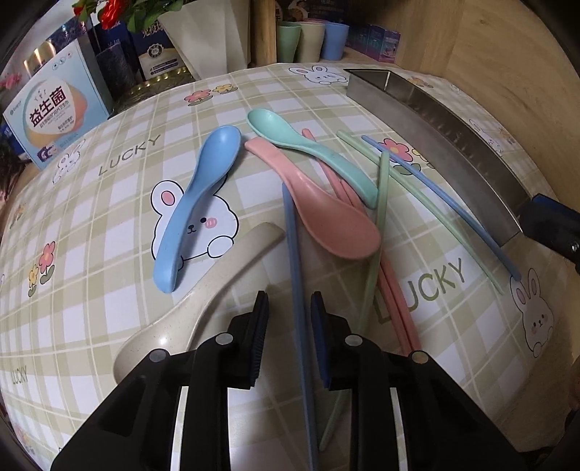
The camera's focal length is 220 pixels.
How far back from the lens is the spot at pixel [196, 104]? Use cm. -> ~24.7 centimetres
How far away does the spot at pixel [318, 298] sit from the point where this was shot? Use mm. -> ~113 millimetres
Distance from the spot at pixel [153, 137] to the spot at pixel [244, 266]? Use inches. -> ~8.4 inches
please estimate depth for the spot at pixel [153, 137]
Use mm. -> ~214 millimetres
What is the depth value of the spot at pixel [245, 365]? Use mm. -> ~67 millimetres
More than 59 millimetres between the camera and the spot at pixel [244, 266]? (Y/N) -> Y
